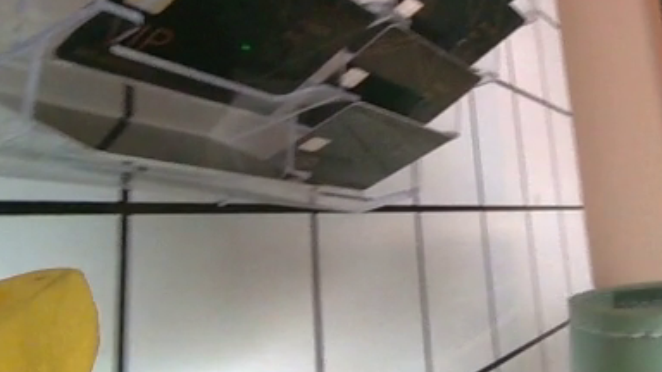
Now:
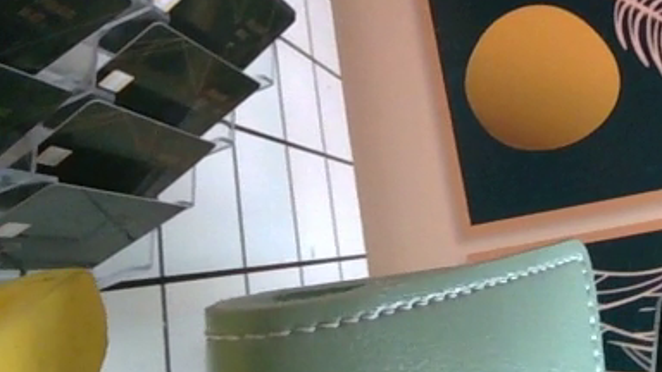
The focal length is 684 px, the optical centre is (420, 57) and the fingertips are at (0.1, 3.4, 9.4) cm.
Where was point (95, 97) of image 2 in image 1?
[394, 21]
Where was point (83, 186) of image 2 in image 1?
[377, 107]
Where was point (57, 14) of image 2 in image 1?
out of view
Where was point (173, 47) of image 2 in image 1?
out of view
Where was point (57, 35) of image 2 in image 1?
out of view
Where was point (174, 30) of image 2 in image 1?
out of view
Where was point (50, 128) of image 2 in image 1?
[355, 50]
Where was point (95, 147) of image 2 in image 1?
[386, 71]
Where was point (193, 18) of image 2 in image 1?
out of view
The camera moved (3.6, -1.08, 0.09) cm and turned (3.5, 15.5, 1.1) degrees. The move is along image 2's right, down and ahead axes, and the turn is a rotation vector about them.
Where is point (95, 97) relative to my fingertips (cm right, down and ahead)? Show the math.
In image 1: (394, 21)
Lens distortion: small
Without the rotation = (394, 21) rotated by (-3.5, -15.5, -1.1) degrees = (202, 65)
Parallax in x = 202 - 95 = 107 px
Pixels from centre = 202 - 420 = -218 px
Depth = (focal length * move right - pixels from centre * move ahead) / parallax = (684 * 3.6 - (-218) * 0.09) / 107 = (2462.4 - (-19.62)) / 107 = 2482.02 / 107 = 23.2 cm
Right of the camera = (x - centre x) * depth / focal length = (95 - 420) * 23.2 / 684 = -11.0 cm
Down from the camera = (y - centre y) * depth / focal length = (97 - 57) * 23.2 / 684 = 1.4 cm
From the fingertips = (right, down, depth) - fingertips = (-11.0, 1.4, 23.2) - (0.1, 3.4, 9.4) = (-11.1, -2.0, 13.8) cm
Is that point where the fingertips would close? no
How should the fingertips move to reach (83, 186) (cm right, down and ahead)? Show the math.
In image 1: (377, 107)
Lens distortion: small
Without the rotation = (377, 107) rotated by (-3.5, -15.5, -1.1) degrees = (184, 156)
Parallax in x = 184 - 83 = 101 px
Pixels from centre = 184 - 420 = -236 px
Depth = (focal length * move right - pixels from centre * move ahead) / parallax = (684 * 3.6 - (-236) * 0.09) / 101 = (2462.4 - (-21.24)) / 101 = 2483.64 / 101 = 24.6 cm
Right of the camera = (x - centre x) * depth / focal length = (83 - 420) * 24.6 / 684 = -12.1 cm
Down from the camera = (y - centre y) * depth / focal length = (186 - 57) * 24.6 / 684 = 4.6 cm
From the fingertips = (right, down, depth) - fingertips = (-12.1, 4.6, 24.6) - (0.1, 3.4, 9.4) = (-12.2, 1.2, 15.2) cm
Is that point where the fingertips would close? no
